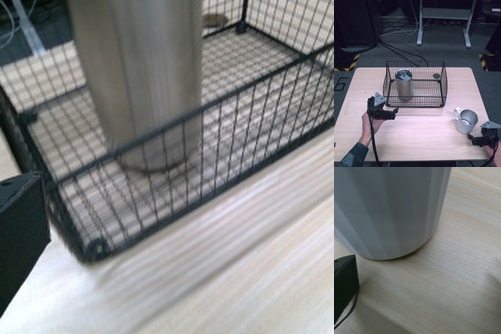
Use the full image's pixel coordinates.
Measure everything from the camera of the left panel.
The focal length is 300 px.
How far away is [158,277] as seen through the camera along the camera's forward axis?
8.36 inches

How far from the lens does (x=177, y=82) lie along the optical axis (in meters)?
0.20

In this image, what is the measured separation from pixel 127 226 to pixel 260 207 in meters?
0.11

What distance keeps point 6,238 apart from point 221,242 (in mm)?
181

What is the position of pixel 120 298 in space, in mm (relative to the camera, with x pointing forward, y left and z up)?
(205, 32, -90)

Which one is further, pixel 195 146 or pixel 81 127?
pixel 81 127

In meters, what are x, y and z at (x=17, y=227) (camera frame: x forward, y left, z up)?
(0.070, 0.035, -0.014)

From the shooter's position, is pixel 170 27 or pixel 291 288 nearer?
pixel 170 27

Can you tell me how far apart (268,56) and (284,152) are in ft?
0.52

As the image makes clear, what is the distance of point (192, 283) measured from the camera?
208mm

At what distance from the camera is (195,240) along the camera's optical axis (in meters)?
0.23

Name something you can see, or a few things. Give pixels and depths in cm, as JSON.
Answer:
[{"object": "tumbler", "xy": [141, 77], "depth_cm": 18.5}]

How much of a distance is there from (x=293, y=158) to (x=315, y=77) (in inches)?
4.95

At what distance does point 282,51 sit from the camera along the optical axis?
0.37 meters

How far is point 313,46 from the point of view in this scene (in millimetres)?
376

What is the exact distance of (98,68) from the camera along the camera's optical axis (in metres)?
0.19

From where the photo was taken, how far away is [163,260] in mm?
220

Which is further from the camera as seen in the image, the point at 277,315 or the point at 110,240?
the point at 110,240
